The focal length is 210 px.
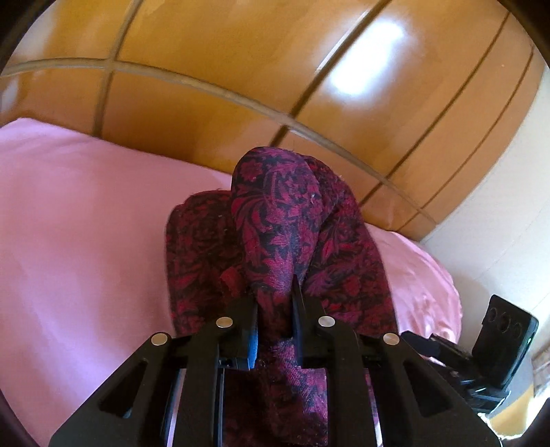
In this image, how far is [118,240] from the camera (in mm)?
207

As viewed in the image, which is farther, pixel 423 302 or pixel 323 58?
pixel 423 302

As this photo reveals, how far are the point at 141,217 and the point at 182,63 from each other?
0.27m

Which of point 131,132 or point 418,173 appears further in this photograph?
point 418,173

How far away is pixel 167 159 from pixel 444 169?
3.167ft

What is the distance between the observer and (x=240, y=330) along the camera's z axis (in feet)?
0.26

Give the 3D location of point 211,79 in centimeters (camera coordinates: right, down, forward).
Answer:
(-11.2, -26.9, 29.8)

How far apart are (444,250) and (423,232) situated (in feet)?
0.72

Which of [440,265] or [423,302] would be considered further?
[440,265]

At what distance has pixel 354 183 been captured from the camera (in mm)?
584

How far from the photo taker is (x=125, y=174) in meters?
0.28

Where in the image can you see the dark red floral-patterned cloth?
[275, 220]

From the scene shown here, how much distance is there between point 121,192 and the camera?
24.9 centimetres

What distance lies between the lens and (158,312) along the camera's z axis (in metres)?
0.19

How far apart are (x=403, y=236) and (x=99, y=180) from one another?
3.924ft

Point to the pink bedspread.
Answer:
[76,224]

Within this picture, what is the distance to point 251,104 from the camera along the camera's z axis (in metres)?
0.36

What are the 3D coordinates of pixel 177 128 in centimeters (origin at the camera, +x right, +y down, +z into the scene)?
(-18.9, -19.8, 35.2)

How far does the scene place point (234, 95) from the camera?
336mm
